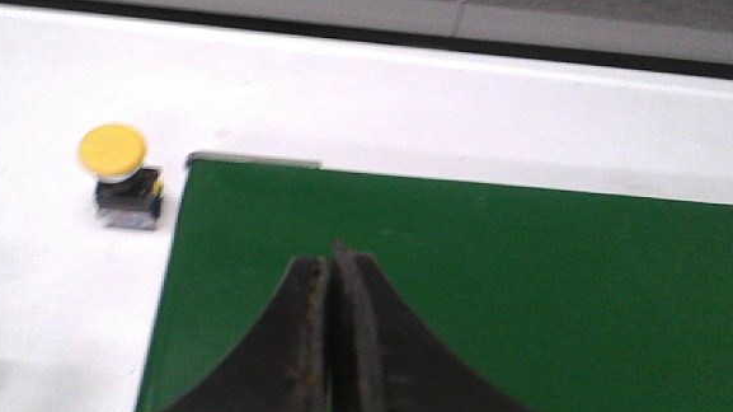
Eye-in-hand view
Query: With the gripper opened to 0.068 m, will the yellow button located at 113,149 fit between the fingers?
Result: Yes.
Query: What's the range from the camera to the yellow button located at 113,149? Round it. Tell me briefly.
Result: The yellow button located at 113,149 lies at roughly 0.36 m from the camera.
